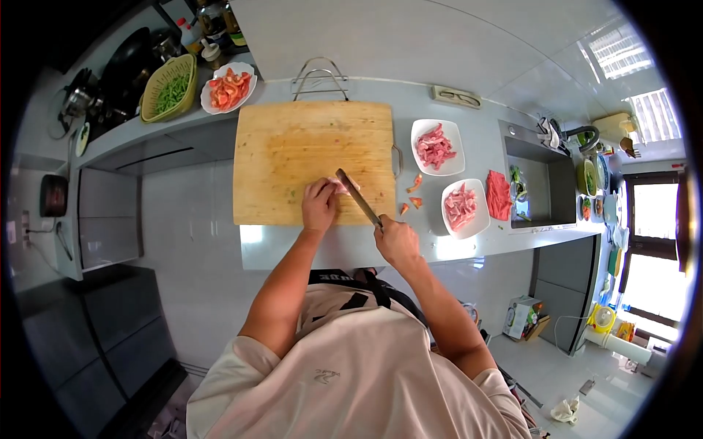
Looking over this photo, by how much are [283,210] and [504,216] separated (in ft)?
2.383

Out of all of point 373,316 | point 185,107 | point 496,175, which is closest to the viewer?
point 373,316

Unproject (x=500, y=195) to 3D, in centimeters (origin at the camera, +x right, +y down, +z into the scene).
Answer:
(52.2, -9.1, 65.2)

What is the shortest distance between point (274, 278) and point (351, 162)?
1.200ft

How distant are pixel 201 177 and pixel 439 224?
167.4 cm

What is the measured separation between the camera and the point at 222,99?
20.69 inches

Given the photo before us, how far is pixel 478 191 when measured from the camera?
61.2cm

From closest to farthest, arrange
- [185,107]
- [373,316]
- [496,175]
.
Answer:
[373,316] < [185,107] < [496,175]

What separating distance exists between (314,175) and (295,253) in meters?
0.223

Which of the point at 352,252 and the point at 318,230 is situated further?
the point at 352,252

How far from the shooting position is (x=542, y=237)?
4.811 ft

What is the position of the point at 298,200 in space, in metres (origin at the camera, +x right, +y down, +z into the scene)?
(-0.136, -0.056, 0.586)

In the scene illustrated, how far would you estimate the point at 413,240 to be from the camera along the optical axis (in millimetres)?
467

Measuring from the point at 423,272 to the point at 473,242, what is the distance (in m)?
2.128

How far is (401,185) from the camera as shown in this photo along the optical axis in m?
0.631

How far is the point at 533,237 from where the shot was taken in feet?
5.111

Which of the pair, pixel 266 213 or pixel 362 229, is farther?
pixel 362 229

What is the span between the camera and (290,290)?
38.4 cm

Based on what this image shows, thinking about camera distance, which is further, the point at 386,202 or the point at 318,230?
the point at 386,202

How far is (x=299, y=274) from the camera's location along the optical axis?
42.2 cm

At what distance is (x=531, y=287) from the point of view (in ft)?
5.012

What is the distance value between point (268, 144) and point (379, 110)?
1.090 ft

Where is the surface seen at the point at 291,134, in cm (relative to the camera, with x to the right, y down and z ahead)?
(-16.1, -24.3, 57.5)
